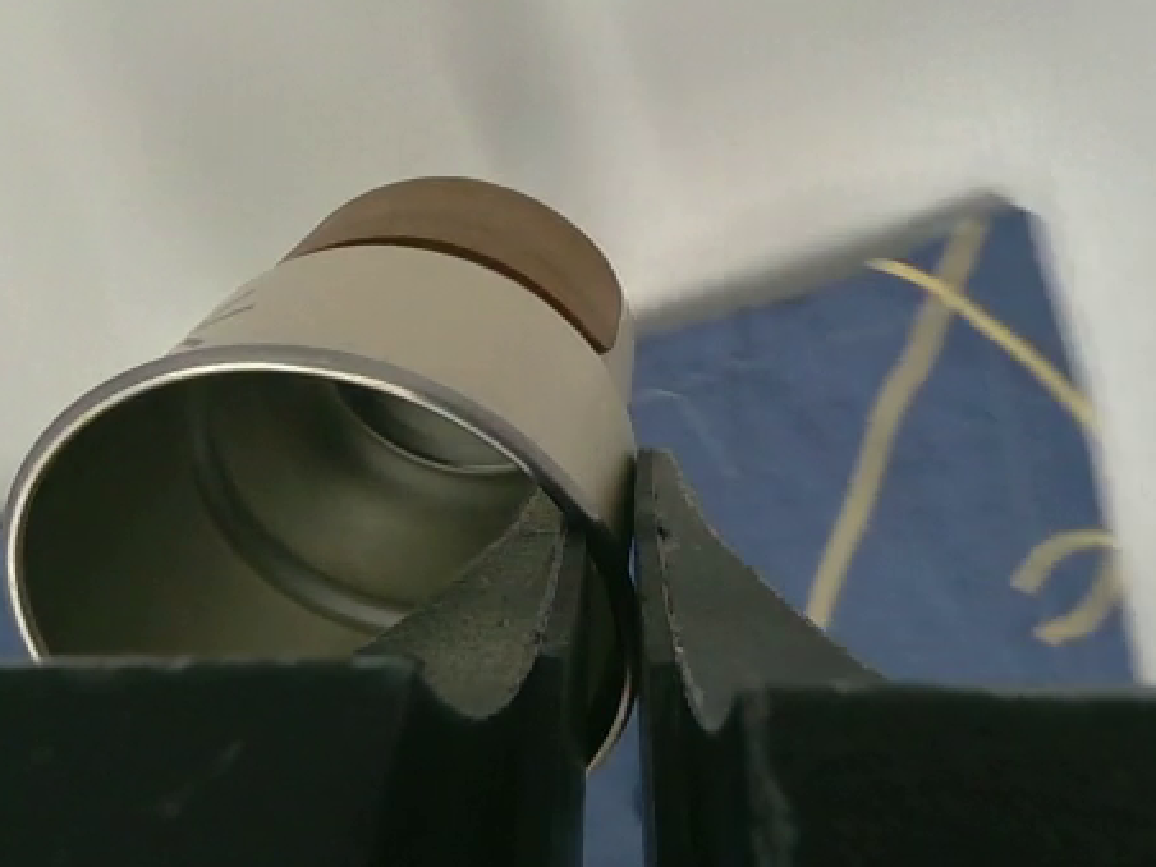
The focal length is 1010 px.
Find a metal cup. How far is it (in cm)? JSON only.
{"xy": [264, 492], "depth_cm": 15.9}
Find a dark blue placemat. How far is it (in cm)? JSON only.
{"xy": [878, 428], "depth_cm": 28.2}
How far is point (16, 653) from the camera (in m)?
0.334
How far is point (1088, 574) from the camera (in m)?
0.290
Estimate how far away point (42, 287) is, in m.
0.300
